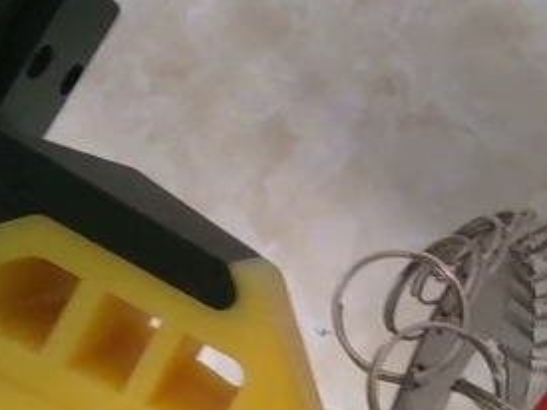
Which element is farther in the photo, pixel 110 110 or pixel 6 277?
pixel 110 110

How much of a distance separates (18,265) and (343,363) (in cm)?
20.8

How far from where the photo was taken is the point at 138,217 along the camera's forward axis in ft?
0.31

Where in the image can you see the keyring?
(464, 315)

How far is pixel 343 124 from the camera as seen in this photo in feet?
1.11

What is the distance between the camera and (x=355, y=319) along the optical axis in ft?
0.97

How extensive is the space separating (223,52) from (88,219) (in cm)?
30.4

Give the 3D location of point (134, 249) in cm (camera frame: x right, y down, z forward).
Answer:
(-1.6, 0.5, 9.5)

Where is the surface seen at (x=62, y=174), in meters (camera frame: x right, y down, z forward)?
(-0.024, -0.003, 0.092)

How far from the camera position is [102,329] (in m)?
0.10

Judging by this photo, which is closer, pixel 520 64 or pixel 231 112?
pixel 520 64

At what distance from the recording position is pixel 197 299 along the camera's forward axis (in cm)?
9.7

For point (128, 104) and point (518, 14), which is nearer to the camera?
point (518, 14)

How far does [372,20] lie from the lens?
0.36m

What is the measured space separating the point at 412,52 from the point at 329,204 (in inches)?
3.05

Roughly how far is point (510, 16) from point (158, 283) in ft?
0.89

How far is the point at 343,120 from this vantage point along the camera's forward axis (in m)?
0.34

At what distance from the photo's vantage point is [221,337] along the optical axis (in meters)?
0.10
